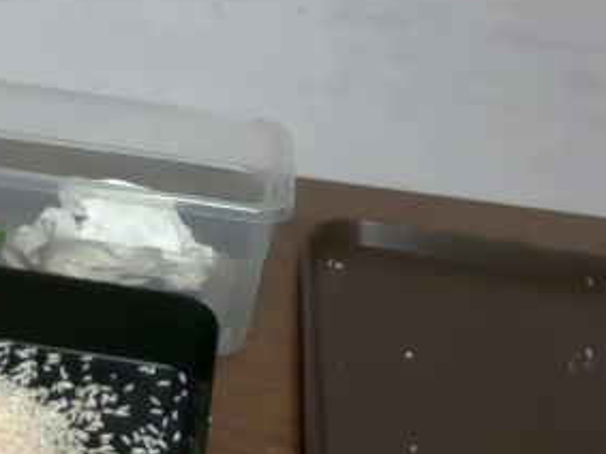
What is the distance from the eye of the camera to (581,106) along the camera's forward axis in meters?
0.626

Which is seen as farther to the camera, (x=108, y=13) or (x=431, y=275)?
(x=108, y=13)

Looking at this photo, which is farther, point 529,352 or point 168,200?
point 529,352

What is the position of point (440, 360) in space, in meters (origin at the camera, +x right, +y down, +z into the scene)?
(0.078, 0.078, 0.420)

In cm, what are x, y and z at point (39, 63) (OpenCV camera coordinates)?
(-22.4, -14.0, 57.2)

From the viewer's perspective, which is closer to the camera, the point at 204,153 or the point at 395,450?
the point at 395,450

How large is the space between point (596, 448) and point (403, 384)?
9.9cm

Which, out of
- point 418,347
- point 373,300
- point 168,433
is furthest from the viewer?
point 373,300

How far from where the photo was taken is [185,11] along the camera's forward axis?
0.565 metres

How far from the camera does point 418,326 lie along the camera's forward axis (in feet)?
1.471

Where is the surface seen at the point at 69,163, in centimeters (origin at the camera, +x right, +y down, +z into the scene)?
(-15.8, -4.3, 45.5)

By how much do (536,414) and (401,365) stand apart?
2.91 inches

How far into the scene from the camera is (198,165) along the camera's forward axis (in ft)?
1.479

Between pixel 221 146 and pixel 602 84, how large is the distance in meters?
0.346

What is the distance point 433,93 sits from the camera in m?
0.612

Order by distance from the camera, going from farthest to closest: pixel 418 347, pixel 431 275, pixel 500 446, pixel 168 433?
pixel 431 275
pixel 418 347
pixel 500 446
pixel 168 433

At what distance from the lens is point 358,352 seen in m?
0.412

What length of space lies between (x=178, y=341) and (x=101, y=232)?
0.071 meters

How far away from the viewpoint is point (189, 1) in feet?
1.839

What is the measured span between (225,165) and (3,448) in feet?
0.748

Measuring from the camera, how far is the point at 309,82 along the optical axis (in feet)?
1.964

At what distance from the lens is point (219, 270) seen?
0.350 m

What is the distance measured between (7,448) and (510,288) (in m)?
0.363
